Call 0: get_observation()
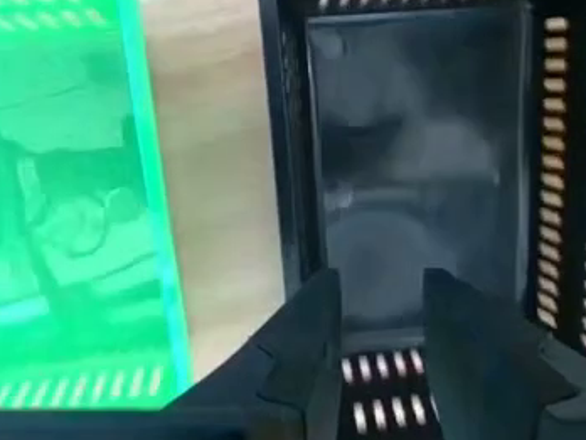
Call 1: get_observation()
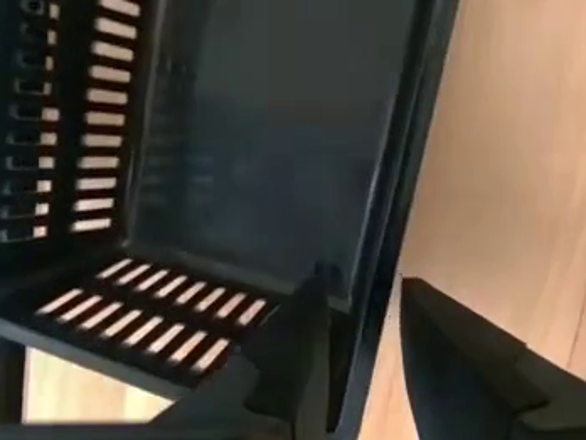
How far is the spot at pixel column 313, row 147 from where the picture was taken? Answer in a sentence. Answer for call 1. The range from the camera to the spot at pixel column 313, row 147 is 6.2 in.
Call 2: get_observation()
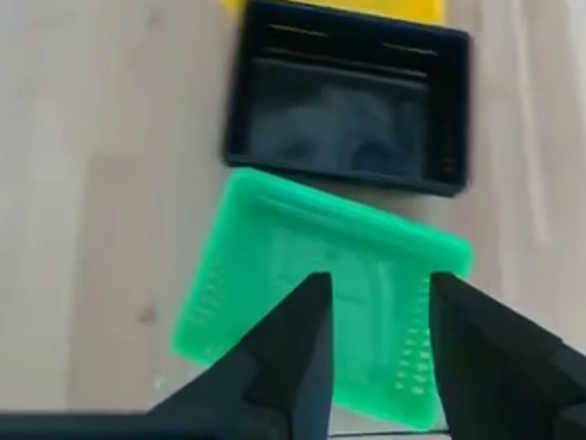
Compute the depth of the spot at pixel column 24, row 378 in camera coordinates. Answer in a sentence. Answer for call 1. The spot at pixel column 24, row 378 lies at roughly 8.3 in from the camera.
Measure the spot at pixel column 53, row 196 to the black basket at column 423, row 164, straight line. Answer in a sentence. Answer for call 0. Between the spot at pixel column 53, row 196 and the black basket at column 423, row 164, the distance is 5.7 in.
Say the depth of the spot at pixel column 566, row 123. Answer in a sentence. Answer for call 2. The camera sees the spot at pixel column 566, row 123 at a depth of 18.2 in.
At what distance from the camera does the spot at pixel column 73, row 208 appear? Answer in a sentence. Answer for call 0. The picture puts the spot at pixel column 73, row 208 at a depth of 8.5 in.
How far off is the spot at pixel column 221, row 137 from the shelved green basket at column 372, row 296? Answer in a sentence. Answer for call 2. Taking depth into account, the shelved green basket at column 372, row 296 and the spot at pixel column 221, row 137 are 5.6 in apart.
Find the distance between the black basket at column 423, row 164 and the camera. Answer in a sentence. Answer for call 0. The black basket at column 423, row 164 is at a depth of 8.2 in.
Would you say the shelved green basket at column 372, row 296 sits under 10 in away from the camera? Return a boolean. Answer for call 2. False
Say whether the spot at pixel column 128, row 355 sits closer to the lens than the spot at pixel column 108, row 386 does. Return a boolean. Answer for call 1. True
